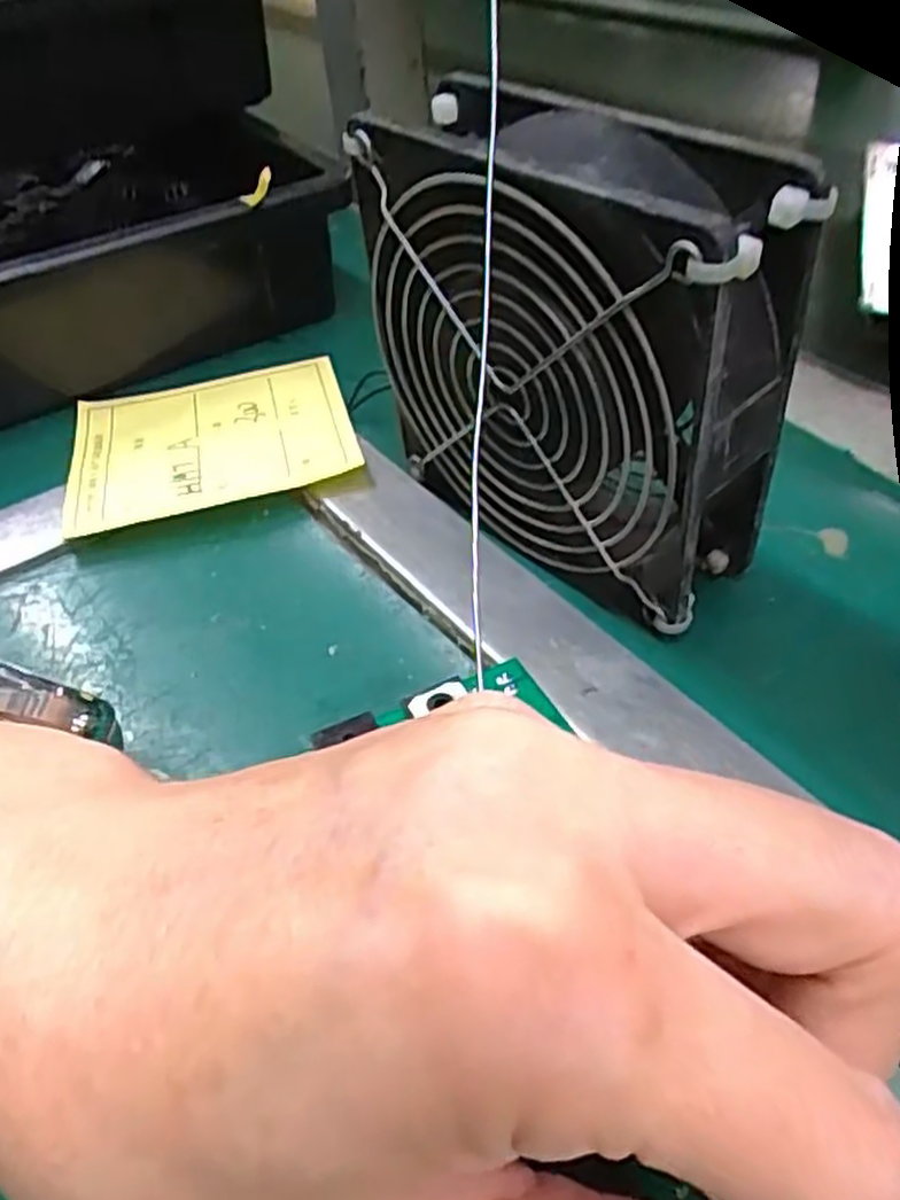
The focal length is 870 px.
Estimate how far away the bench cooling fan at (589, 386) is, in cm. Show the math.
Edge pixels: (766, 145), (654, 630)
Physical size ~ 14.0 cm
Apparent size = sqrt((766 - 654)**2 + (630 - 145)**2) = 498 px
Distance = focal length * physical size / apparent size = 870 * 14.0 / 498 = 24.5 cm
